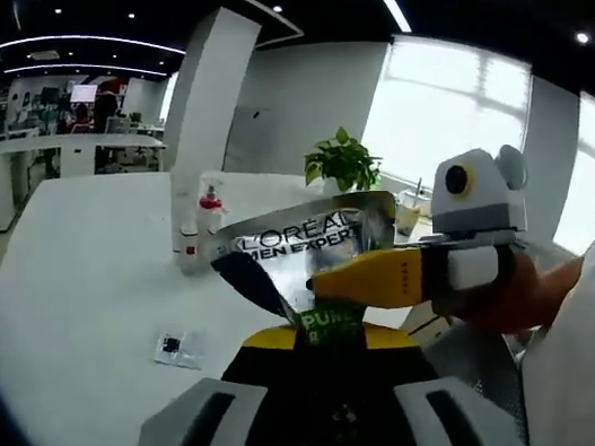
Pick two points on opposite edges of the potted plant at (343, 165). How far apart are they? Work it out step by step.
True size ≈ 28.3 cm
Edge pixels: (325, 187), (361, 145)
Size in pixels = √((361 − 325)² + (187 − 145)²) = 55 px
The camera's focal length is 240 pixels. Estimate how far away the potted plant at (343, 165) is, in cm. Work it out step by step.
Distance from the camera = focal length × true size / size in pixels = 240 × 28.3 / 55 = 123.5 cm
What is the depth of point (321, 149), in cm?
123.8
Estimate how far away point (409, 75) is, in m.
2.261
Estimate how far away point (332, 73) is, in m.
2.674
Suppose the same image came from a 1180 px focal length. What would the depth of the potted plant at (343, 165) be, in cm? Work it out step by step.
Distance from the camera = focal length × true size / size in pixels = 1180 × 28.3 / 55 = 607.2 cm
